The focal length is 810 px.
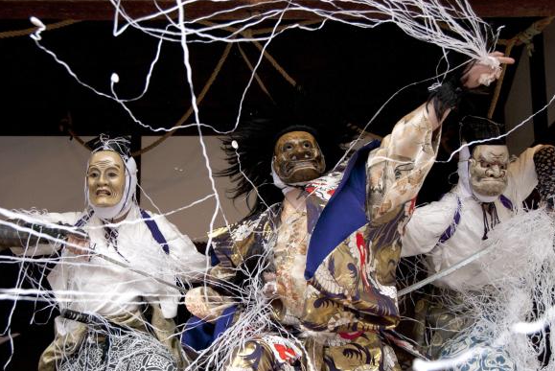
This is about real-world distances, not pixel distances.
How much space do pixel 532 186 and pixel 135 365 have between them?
4.98 feet

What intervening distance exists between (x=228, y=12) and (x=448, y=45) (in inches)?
26.3

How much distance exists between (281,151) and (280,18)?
0.65 m

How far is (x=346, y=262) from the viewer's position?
8.02 feet

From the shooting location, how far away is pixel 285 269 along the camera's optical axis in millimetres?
2566

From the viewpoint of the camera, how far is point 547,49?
3922mm

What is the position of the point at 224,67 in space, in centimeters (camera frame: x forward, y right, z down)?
(436, -28, -63)

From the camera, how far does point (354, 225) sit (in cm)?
241

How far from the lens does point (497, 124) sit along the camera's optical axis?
114 inches

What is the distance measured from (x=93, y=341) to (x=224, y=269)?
1.68ft

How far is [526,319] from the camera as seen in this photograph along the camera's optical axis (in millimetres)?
2654

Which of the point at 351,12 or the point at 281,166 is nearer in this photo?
the point at 351,12

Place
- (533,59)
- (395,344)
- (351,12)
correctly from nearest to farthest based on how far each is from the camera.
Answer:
(351,12), (395,344), (533,59)

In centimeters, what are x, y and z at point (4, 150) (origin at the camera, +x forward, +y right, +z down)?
(426, -145, -18)

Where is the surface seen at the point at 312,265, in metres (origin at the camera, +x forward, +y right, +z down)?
(2.40, 0.11, 0.24)

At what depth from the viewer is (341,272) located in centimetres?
243

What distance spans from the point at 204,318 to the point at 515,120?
2.36m

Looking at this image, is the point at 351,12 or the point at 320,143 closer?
the point at 351,12

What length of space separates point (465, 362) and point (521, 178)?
0.76 meters

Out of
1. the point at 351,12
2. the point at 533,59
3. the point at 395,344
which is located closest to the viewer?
the point at 351,12

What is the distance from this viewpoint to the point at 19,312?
4013 millimetres

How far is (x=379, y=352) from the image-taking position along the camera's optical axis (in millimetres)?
2573

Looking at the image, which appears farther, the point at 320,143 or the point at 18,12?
the point at 320,143
